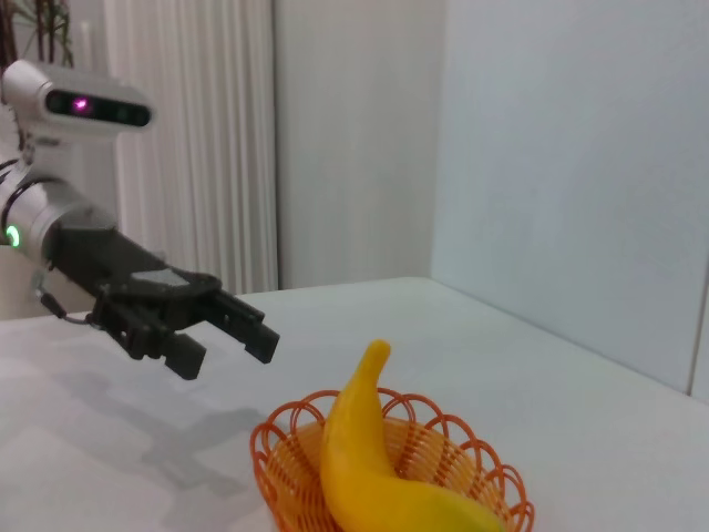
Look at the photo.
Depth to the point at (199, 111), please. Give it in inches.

62.4 inches

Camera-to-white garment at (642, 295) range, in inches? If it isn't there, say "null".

null

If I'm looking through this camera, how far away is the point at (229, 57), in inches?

62.6 inches

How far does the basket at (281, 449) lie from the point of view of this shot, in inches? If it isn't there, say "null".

15.0 inches

